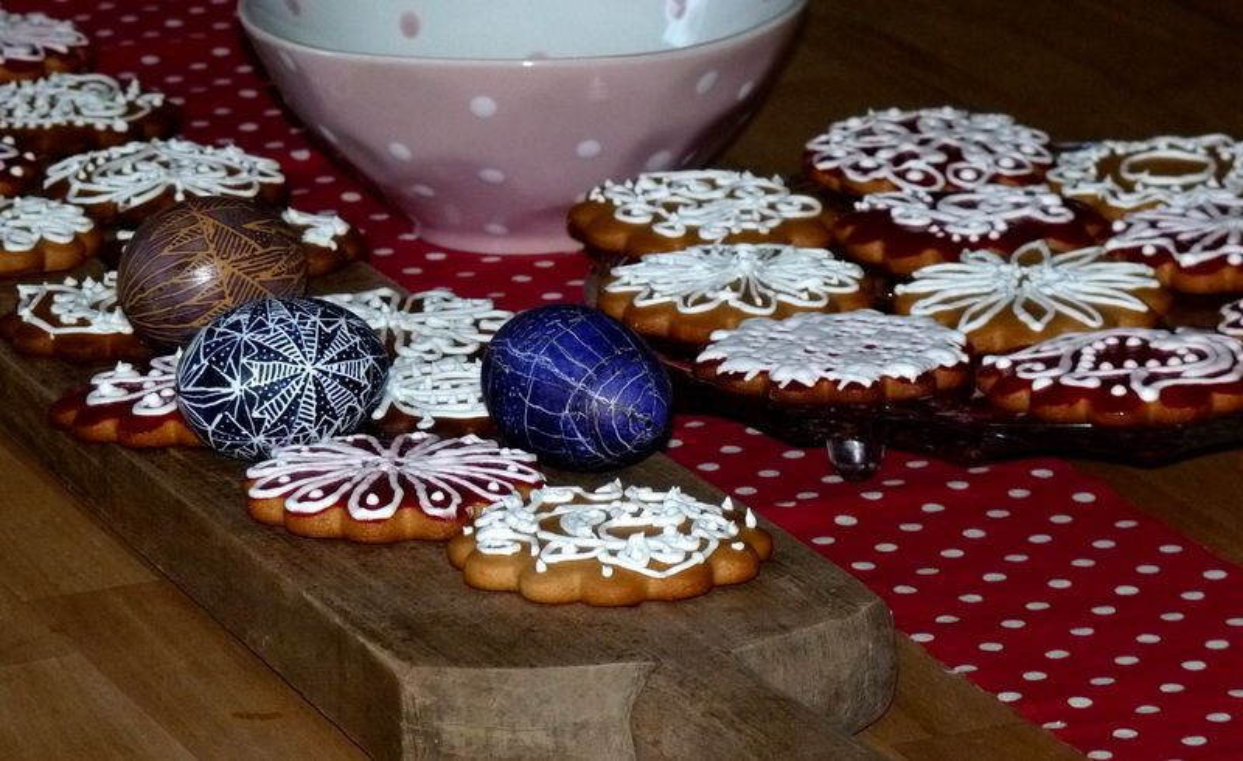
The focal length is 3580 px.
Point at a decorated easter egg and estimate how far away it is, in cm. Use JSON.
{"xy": [280, 376], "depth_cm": 94.6}
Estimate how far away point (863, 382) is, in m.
0.980
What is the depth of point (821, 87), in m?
1.363
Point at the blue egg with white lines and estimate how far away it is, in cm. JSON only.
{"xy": [577, 389], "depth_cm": 94.4}
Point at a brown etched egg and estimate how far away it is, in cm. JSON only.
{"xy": [205, 266], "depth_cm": 99.8}
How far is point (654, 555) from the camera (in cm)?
89.5
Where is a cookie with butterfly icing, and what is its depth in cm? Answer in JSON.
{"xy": [608, 544], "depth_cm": 89.8}
